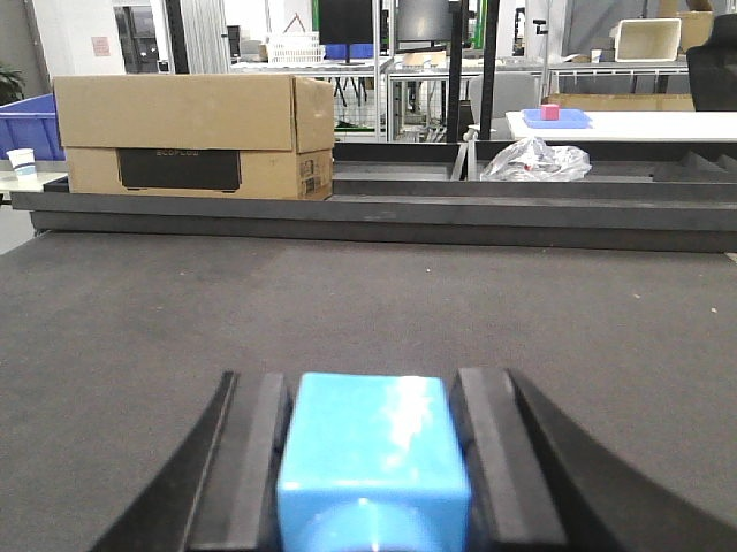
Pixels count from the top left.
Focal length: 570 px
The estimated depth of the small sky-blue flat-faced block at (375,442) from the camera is 90 mm.
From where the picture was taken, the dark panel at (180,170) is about 1059 mm away.
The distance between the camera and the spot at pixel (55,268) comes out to 960 mm.
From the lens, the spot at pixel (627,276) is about 866 mm away.
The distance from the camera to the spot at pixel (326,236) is 1040 mm.
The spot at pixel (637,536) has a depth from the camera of 64 mm.
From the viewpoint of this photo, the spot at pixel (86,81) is 1020 mm away.
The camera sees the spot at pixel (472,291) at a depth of 837 mm.
